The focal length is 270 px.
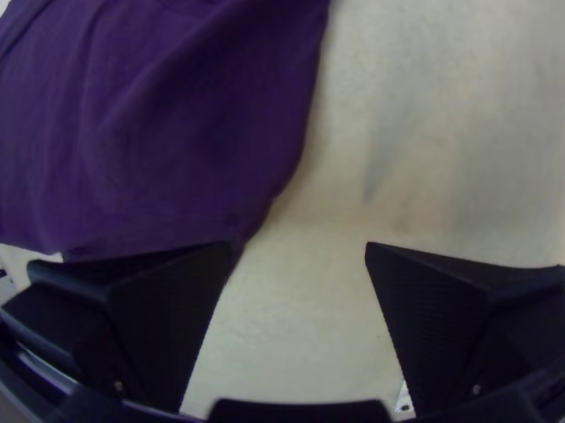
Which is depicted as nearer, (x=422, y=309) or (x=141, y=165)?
(x=422, y=309)

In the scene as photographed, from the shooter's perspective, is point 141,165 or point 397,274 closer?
point 397,274

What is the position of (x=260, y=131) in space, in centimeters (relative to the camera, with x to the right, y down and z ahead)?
(-1.1, -3.8, 12.5)

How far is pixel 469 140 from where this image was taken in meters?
0.107

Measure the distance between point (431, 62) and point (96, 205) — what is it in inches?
8.87

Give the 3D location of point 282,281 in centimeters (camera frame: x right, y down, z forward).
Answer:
(0.0, 3.9, 14.7)

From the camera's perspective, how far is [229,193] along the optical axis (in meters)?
0.136

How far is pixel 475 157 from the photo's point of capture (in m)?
0.108

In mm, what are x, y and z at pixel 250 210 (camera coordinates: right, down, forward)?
(-16, 0, 137)

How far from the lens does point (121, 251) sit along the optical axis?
16.7 cm

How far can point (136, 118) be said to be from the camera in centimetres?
12.8

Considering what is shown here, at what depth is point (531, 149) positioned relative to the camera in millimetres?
98

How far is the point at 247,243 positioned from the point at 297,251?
0.027m

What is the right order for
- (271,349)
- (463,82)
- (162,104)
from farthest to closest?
(271,349) > (162,104) > (463,82)

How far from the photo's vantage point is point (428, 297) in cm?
6.7

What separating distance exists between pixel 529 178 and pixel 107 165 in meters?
0.250

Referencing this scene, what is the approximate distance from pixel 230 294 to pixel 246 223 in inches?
1.96

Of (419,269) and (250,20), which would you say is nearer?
(419,269)

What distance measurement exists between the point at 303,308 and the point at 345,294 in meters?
0.026

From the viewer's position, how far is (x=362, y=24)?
103 mm

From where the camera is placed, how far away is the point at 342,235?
133 millimetres

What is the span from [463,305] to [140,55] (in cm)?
18.5

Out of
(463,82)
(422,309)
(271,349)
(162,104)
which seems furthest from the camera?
(271,349)
